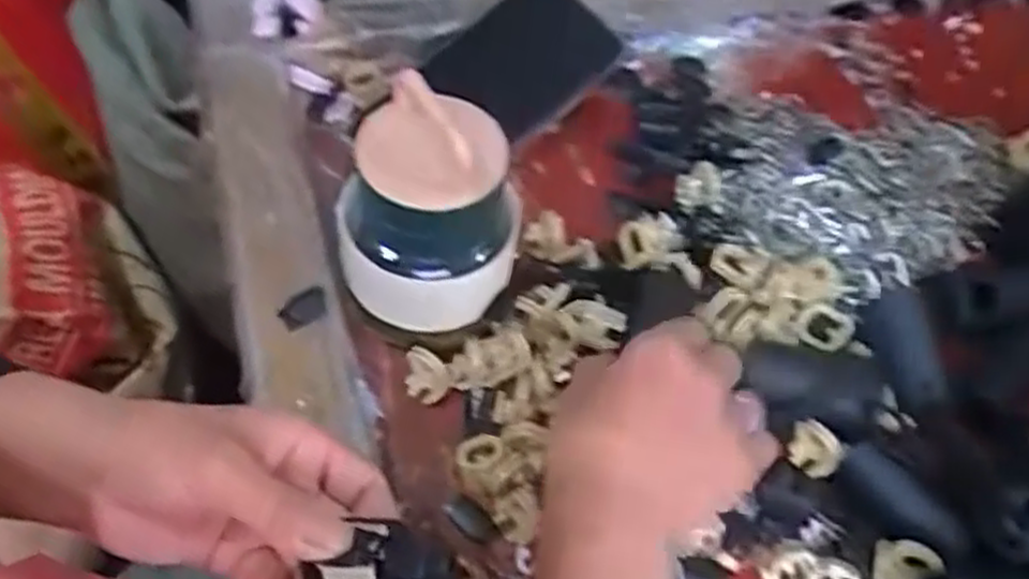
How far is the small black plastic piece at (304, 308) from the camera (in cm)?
40.2
